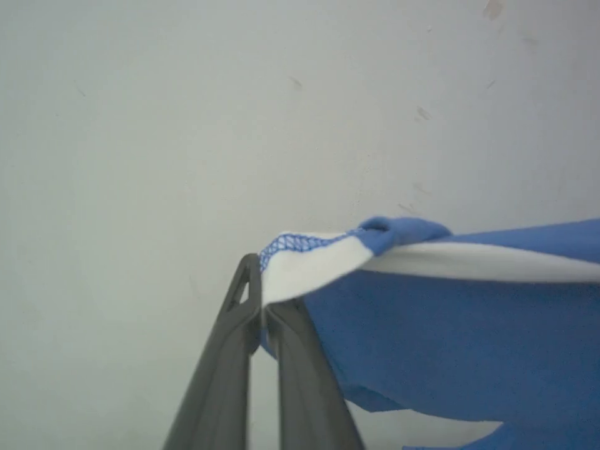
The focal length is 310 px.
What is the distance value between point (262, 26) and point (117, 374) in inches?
18.83

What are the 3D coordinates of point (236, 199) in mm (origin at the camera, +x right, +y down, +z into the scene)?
(-67, -26, 317)

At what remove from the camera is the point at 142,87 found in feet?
0.952

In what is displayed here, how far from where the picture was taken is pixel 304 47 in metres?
0.313

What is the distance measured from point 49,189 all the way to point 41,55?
13.9cm

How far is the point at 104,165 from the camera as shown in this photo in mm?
302

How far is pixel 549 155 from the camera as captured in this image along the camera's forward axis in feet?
1.045

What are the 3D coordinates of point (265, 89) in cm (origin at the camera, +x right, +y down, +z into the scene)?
(-3.6, -13.5, 30.3)

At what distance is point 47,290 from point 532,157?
22.26 inches

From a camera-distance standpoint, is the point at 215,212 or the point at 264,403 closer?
the point at 215,212

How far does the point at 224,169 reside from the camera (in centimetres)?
30.6

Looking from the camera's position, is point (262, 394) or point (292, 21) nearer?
point (292, 21)

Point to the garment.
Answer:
[470, 325]

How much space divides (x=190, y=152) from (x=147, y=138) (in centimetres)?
4.6

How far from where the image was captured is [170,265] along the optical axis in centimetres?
34.5

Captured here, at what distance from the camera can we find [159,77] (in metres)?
0.293

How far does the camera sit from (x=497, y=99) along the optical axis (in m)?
0.329
